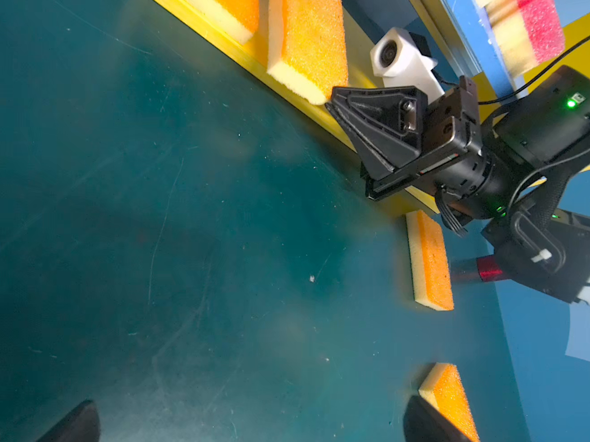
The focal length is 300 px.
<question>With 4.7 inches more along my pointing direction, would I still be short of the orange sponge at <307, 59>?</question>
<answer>Yes</answer>
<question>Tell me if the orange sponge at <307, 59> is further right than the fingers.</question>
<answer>Yes</answer>
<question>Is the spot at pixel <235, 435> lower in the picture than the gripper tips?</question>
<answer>Yes</answer>
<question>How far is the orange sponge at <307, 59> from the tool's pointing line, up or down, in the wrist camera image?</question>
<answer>Up: 3.8 inches</answer>
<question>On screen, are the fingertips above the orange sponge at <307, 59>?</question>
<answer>No</answer>
